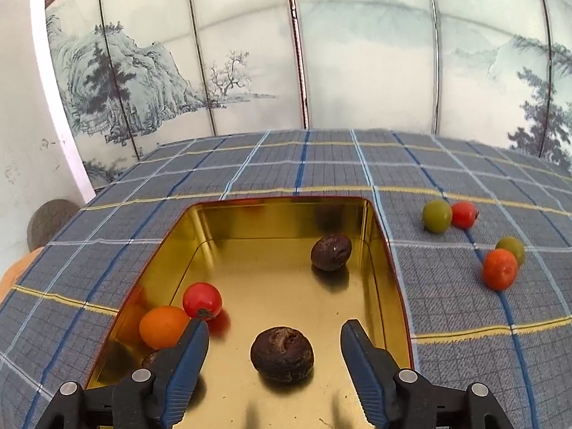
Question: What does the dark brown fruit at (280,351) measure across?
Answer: 3.8 cm

